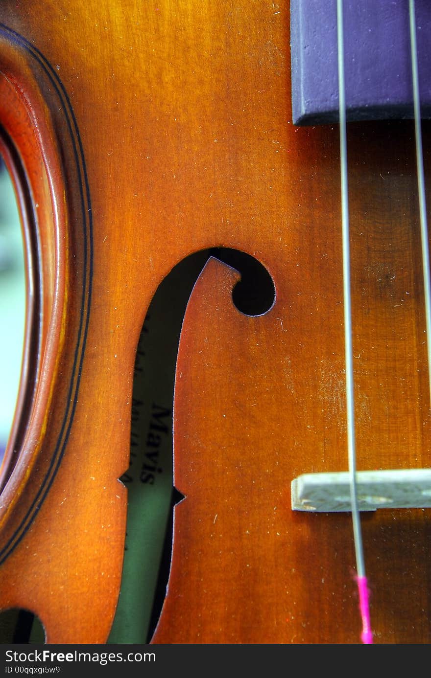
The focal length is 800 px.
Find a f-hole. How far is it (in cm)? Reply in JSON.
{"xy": [159, 437], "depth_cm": 12.8}
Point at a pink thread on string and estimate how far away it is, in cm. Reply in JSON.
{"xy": [364, 609], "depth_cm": 11.3}
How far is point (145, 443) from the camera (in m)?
0.13
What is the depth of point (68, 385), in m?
0.13
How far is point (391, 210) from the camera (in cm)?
13.8
